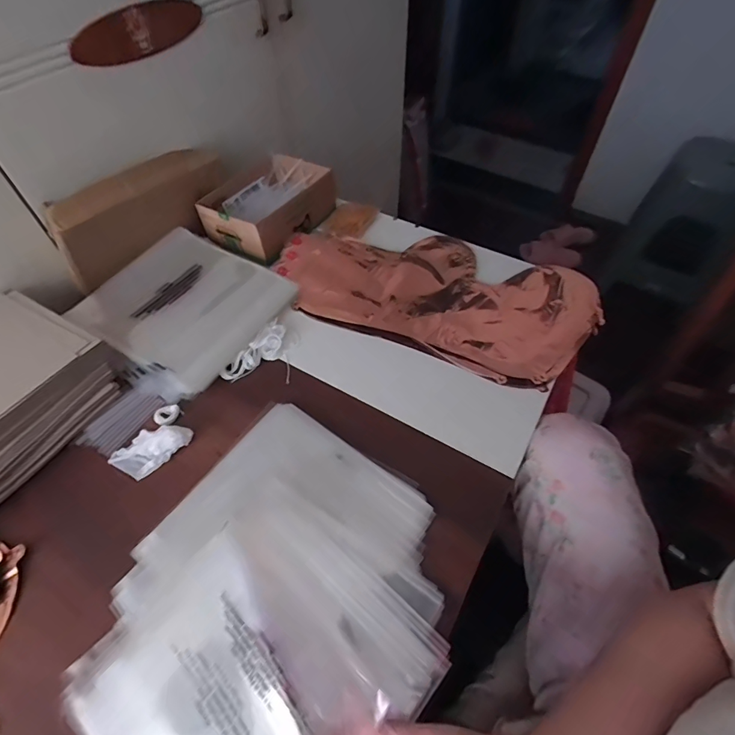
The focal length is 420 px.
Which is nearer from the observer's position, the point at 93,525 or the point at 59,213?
the point at 93,525

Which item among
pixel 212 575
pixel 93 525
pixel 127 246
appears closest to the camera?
pixel 212 575

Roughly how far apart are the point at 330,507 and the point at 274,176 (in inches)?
21.93

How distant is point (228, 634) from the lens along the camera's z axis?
343mm

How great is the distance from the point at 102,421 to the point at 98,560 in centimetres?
15.2

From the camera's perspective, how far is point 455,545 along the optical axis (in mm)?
395

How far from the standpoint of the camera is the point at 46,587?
37.8 centimetres

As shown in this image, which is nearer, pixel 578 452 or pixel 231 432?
pixel 578 452

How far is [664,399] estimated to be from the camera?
897 mm

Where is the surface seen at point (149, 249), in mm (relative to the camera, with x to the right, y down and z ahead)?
(-314, -170, 598)

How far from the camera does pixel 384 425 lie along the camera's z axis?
0.48m

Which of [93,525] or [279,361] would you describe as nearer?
[93,525]

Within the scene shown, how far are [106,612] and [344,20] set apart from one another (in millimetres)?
1273

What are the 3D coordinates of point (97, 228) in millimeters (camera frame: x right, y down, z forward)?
(-340, -175, 523)

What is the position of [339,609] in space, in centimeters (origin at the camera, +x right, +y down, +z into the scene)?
(-2.4, 20.4, 35.1)

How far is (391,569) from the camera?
0.38 m

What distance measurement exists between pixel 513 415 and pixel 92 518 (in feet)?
1.57

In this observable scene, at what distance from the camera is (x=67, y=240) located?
1.630ft

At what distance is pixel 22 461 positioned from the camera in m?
0.43

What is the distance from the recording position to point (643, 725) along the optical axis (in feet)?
0.90

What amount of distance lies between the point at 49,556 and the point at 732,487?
1.05m

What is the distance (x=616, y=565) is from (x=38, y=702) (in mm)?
516

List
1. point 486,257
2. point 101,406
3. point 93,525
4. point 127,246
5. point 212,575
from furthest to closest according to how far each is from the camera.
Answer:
1. point 486,257
2. point 127,246
3. point 101,406
4. point 93,525
5. point 212,575
